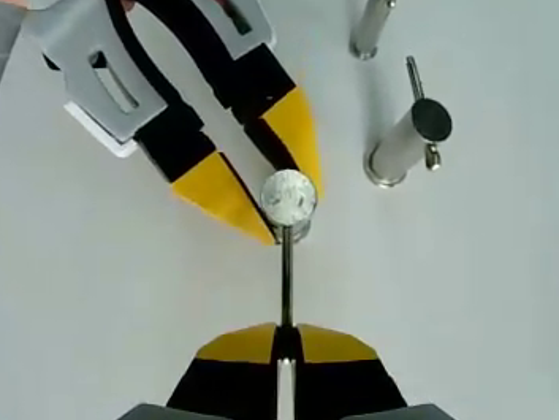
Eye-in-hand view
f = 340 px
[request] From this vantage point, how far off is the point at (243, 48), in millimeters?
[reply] Approx. 116 mm
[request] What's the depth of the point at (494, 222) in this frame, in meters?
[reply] Approx. 0.179 m
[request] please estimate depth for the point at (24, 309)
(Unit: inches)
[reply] Approx. 6.4 in
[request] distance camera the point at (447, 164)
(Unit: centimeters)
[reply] Approx. 18.5 cm
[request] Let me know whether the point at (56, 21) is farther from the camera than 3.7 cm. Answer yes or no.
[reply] Yes
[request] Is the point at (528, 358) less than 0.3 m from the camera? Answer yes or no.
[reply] Yes
